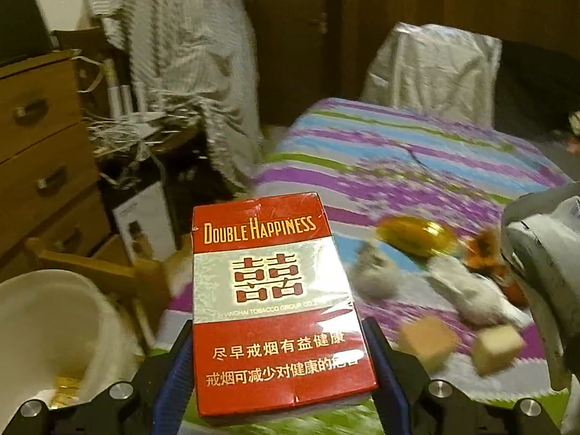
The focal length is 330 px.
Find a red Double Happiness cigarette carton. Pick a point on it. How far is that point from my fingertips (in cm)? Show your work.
Where the fingertips would meet: pixel (281, 333), depth ≈ 13.1 cm
Red Double Happiness cigarette carton: pixel (277, 301), depth ≈ 10.8 cm
Forward = object depth - fingertip depth = 10.8 - 13.1 = -2.3 cm
Right of the fingertips ≈ -0.1 cm
Down from the fingertips ≈ -1.7 cm
Distance = sqrt(forward^2 + right^2 + down^2) = sqrt((-2.3)^2 + (-0.1)^2 + (-1.7)^2) = 2.9 cm
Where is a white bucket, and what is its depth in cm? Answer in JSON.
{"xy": [15, 354], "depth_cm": 31.1}
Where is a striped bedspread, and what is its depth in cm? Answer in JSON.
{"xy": [438, 163], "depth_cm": 70.4}
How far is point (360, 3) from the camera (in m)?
1.621
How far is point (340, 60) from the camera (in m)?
1.874
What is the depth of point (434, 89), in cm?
140.9
